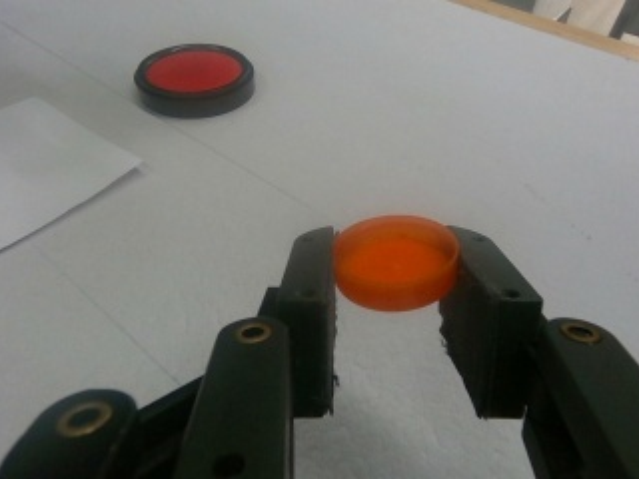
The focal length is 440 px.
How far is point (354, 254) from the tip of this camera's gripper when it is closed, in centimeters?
3.2

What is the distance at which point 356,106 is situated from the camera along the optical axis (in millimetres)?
263

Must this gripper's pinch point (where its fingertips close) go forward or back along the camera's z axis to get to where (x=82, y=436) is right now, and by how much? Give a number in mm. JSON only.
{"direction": "back", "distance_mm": 56}

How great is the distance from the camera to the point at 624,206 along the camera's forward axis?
20.6cm

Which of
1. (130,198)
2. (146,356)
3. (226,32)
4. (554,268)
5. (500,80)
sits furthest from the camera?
(226,32)

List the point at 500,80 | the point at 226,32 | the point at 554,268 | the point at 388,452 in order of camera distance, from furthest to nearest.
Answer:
1. the point at 226,32
2. the point at 500,80
3. the point at 554,268
4. the point at 388,452

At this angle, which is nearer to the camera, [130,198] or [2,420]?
[2,420]

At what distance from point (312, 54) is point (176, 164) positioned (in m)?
0.145

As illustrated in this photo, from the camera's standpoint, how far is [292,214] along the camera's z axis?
0.654 ft

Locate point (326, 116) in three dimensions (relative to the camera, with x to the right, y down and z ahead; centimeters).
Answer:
(0.4, -7.2, 25.6)

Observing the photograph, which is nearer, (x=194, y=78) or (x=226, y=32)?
(x=194, y=78)

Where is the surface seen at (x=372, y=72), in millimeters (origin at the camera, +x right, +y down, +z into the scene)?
(36, -114, 294)

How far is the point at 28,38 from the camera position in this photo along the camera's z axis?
313 mm

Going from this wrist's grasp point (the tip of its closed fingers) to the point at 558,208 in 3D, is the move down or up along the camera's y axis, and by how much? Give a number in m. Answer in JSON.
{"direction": "up", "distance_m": 0.022}

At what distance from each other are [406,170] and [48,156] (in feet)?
0.587

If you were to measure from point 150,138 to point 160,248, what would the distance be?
0.268 feet

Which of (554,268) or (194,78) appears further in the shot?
(194,78)

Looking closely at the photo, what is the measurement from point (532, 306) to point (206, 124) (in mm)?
219

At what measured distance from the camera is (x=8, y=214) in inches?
7.74

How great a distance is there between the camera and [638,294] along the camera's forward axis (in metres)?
0.170

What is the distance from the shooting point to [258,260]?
0.181 meters

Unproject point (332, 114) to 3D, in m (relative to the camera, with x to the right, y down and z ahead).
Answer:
(0.008, -0.074, 0.257)

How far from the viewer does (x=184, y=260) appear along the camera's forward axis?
0.181 m

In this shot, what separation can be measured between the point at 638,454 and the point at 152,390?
0.443ft

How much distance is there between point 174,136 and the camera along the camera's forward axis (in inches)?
9.40

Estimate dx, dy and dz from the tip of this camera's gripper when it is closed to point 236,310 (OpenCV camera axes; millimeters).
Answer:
(-48, 20, 53)

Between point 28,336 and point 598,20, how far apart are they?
2428 millimetres
